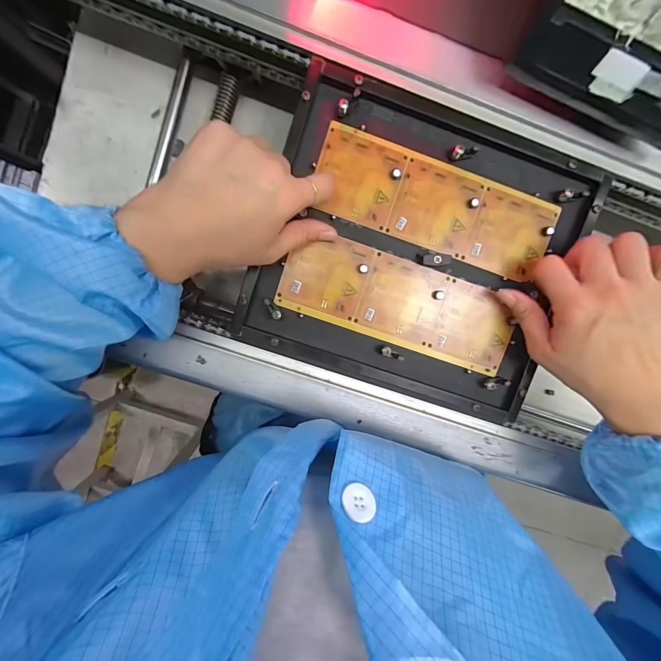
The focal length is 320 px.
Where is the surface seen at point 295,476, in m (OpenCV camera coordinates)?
(-0.020, 0.081, 0.179)

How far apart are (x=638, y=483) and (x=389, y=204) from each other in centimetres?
26.8

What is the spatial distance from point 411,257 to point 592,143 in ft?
0.588

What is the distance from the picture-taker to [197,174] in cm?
19.8

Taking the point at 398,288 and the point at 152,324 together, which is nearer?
the point at 152,324

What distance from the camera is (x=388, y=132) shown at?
271mm

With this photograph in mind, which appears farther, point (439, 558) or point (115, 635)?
point (439, 558)

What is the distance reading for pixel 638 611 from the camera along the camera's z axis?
227 millimetres

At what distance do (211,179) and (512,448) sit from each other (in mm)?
331

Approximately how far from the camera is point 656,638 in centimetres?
21.1

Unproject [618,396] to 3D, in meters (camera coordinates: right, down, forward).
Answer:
(0.203, 0.047, 0.229)

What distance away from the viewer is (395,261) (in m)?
0.285

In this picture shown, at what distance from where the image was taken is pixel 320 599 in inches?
6.21

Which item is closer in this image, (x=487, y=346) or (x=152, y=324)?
(x=152, y=324)

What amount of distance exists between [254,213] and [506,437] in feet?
0.954

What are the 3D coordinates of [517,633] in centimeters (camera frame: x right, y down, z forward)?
(9.2, 14.9, 15.9)

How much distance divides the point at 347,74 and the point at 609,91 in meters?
0.191

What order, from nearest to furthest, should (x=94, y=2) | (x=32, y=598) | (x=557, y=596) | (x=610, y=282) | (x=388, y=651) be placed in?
(x=388, y=651) < (x=32, y=598) < (x=557, y=596) < (x=610, y=282) < (x=94, y=2)

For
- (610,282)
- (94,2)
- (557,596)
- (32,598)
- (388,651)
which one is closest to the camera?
(388,651)

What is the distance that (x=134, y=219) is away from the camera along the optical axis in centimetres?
19.2

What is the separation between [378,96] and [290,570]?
33.4 cm

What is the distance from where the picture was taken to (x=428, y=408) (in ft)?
0.980

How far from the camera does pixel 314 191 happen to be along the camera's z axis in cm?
23.1
